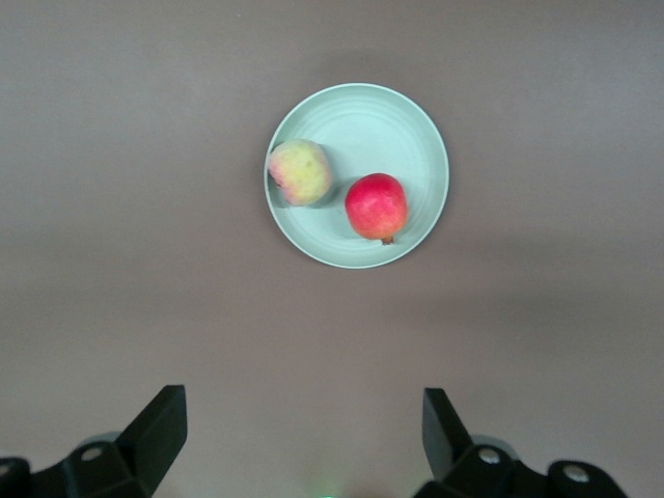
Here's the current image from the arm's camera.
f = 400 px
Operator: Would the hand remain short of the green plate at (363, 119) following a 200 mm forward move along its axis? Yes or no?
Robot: Yes
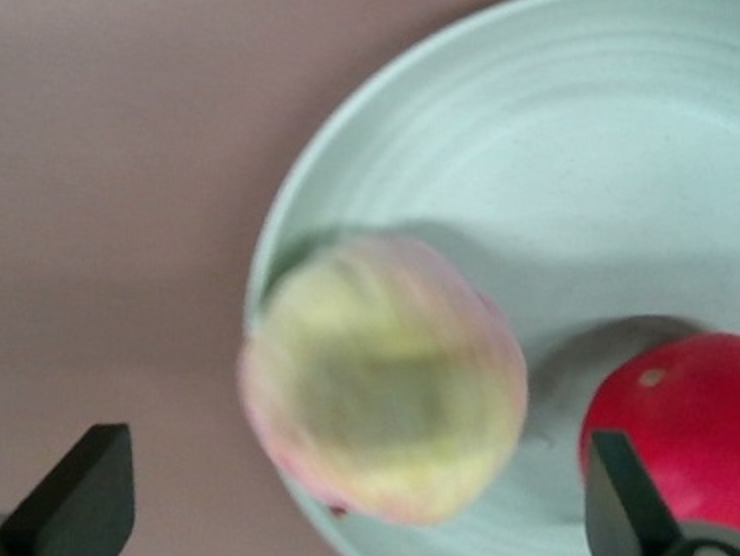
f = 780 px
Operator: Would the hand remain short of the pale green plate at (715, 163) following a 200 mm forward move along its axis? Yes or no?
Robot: No
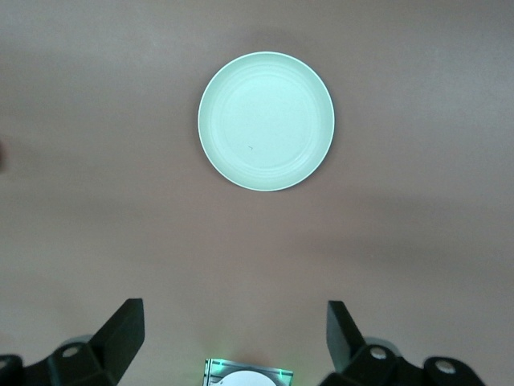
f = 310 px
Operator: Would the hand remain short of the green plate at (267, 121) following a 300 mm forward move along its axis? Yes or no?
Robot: Yes
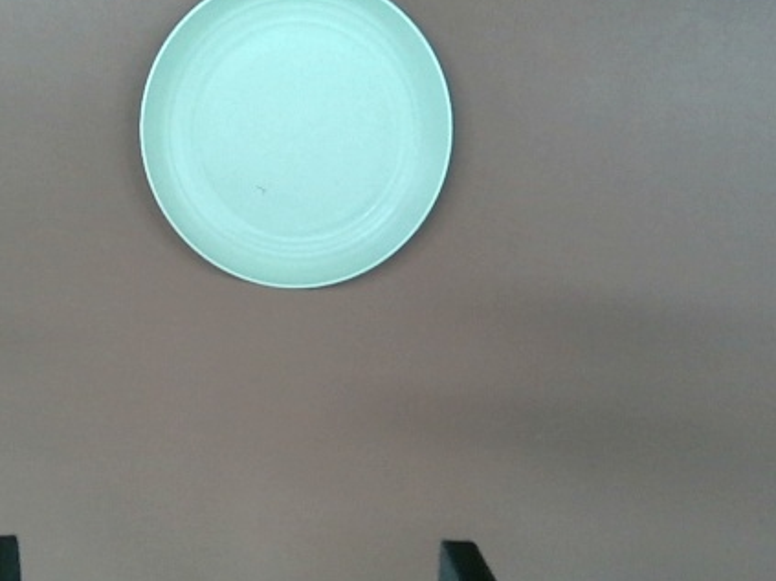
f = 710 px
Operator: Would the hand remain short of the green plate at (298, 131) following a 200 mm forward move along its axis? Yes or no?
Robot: Yes
